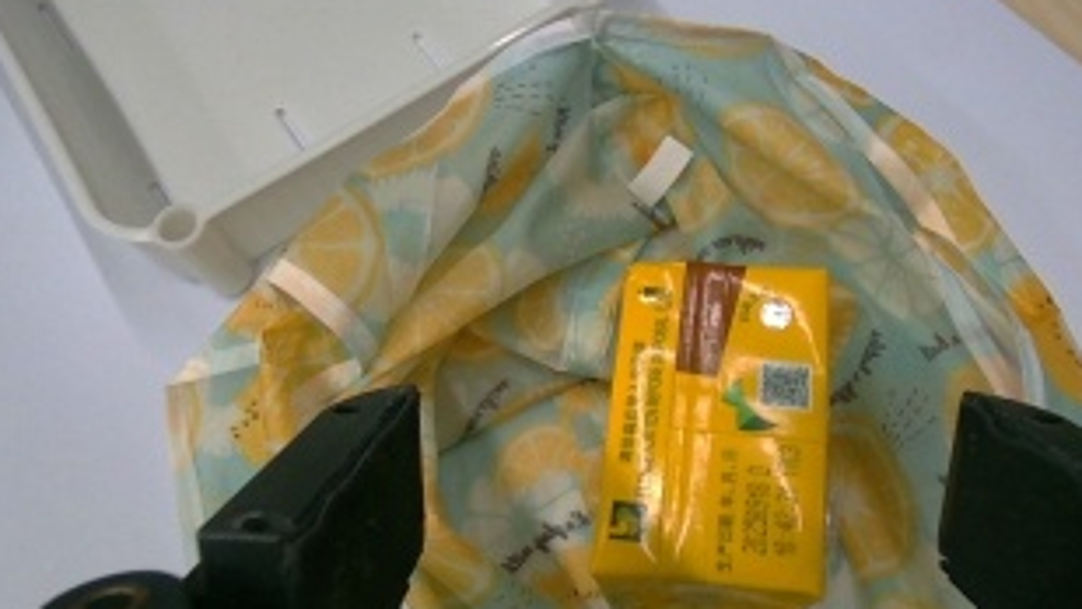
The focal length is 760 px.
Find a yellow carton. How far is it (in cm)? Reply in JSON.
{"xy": [719, 439], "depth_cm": 13.9}
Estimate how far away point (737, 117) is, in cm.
22.7
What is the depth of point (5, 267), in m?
0.285
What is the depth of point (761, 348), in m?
0.146
